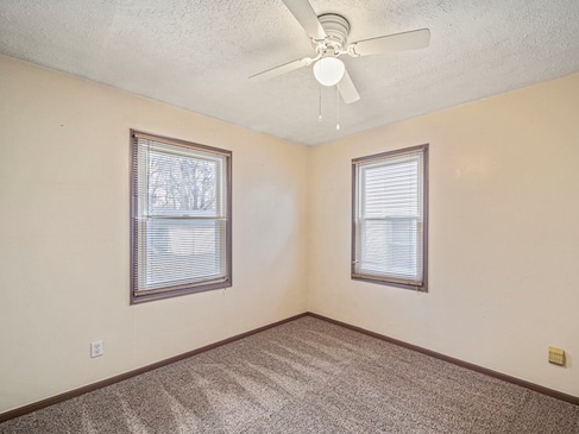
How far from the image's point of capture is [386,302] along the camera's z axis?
122 inches

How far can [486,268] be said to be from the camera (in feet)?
7.75

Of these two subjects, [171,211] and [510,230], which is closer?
[510,230]

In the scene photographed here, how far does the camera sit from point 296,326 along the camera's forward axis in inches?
143

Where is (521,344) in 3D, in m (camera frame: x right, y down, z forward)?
(1.93, 1.06, 2.13)

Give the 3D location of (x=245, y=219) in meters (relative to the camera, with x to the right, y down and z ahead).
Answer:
(-0.49, 0.04, 3.40)

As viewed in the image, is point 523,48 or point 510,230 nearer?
point 523,48

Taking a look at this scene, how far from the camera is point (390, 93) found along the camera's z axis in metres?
2.41

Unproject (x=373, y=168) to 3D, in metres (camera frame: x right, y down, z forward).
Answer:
(1.03, -0.58, 3.34)

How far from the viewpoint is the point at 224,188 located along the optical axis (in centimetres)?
324

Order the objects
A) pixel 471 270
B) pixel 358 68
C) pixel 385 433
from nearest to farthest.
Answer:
pixel 385 433, pixel 358 68, pixel 471 270

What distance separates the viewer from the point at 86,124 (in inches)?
95.1

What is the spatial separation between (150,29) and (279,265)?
8.82ft

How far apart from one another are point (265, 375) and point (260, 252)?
142cm

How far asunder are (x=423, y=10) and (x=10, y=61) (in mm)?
2668

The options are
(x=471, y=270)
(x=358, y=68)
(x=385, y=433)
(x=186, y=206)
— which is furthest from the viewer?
(x=186, y=206)

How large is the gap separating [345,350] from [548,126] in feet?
8.83

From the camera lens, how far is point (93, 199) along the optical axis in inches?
95.5

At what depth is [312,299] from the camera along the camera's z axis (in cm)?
400

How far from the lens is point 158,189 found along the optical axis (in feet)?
9.15

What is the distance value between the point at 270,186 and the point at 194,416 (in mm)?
2465

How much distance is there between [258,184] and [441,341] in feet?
8.62
